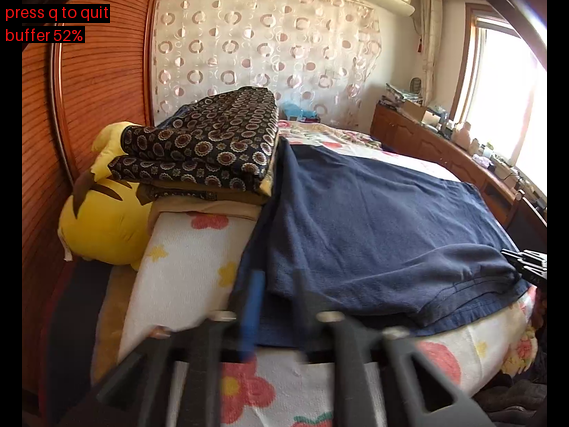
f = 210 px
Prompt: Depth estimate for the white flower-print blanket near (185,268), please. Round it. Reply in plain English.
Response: It's 16cm away.

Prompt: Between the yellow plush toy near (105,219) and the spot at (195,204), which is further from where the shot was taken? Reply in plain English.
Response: It would be the yellow plush toy near (105,219).

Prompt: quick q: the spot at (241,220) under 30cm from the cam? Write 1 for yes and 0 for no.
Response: 1

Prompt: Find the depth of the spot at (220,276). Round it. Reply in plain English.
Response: Roughly 16cm.

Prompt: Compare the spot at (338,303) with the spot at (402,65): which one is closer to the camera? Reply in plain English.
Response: The spot at (338,303), it seems.

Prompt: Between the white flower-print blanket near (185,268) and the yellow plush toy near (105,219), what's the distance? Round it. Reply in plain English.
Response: I get 29cm.

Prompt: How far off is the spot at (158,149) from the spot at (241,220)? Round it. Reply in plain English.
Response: Approximately 11cm.

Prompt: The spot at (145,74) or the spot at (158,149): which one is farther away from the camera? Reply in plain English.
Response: The spot at (145,74), by depth.

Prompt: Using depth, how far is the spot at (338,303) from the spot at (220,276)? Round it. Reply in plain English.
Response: roughly 9cm

